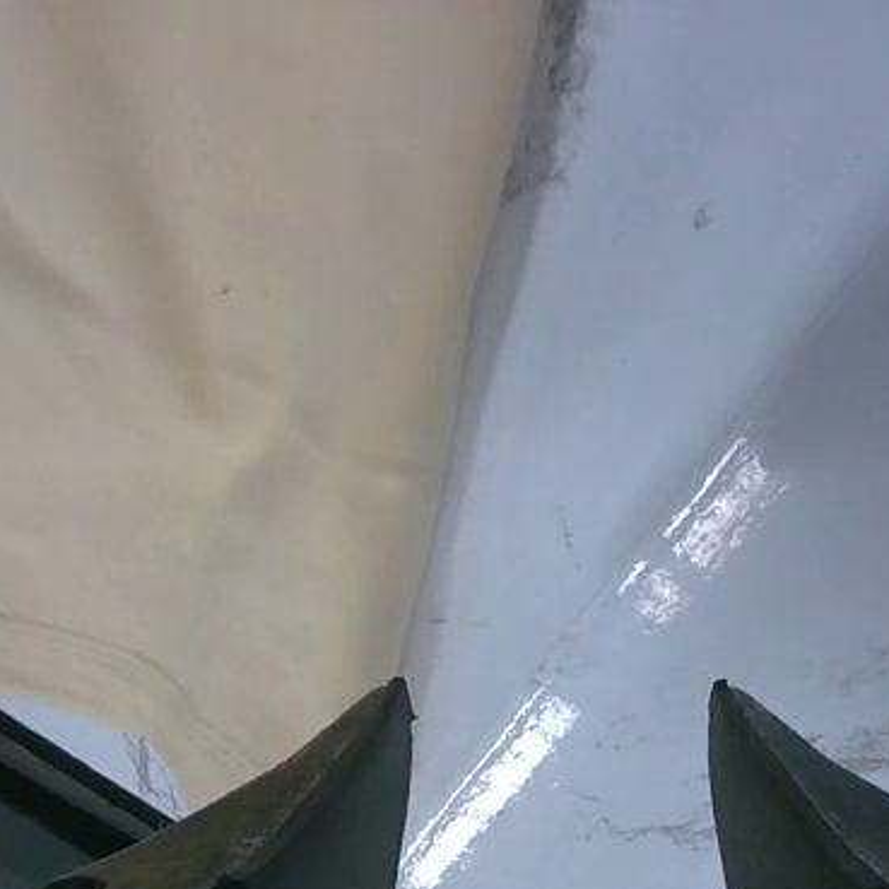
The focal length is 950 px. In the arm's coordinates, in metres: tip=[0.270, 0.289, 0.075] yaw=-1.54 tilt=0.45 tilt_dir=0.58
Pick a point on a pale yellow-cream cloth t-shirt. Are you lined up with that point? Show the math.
Pale yellow-cream cloth t-shirt: at (143, 254)
Going straight down, the gripper lands at: (630, 546)
Error right in the image ~ -0.099 m
Error up in the image ~ 0.059 m
Image right, in the arm's axes = (cos(yaw), sin(yaw)) = (cos(-1.54), sin(-1.54)) = (0.031, -1.000)
Image up, in the arm's axes = (-sin(yaw), cos(yaw)) = (1.000, 0.031)
Move = error right * image right + error up * image up = -0.099 * (0.031, -1.000) + 0.059 * (1.000, 0.031) = (0.056, 0.101) m
New position = tip + move = (0.270, 0.289) + (0.056, 0.101) = (0.326, 0.390) m
Distance to move = sqrt(0.056**2 + 0.101**2) = 0.115 m
Lined up (within 0.02 m)? 0.115 >= 0.02, so no
